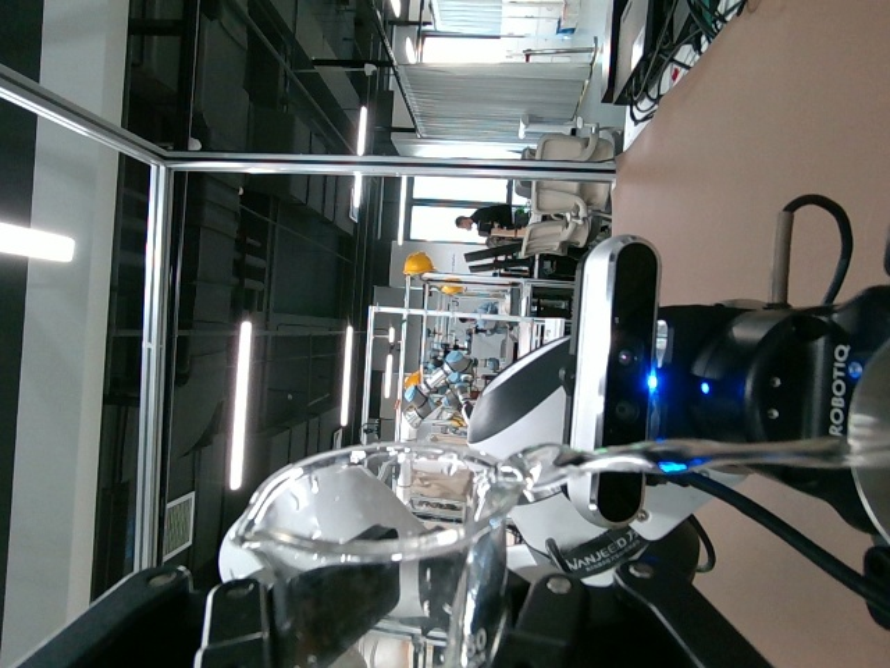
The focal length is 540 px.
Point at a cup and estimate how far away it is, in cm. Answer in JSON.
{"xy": [378, 542], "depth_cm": 11.3}
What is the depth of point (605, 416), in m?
0.179
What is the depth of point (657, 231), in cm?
92.0
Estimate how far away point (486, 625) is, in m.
0.095
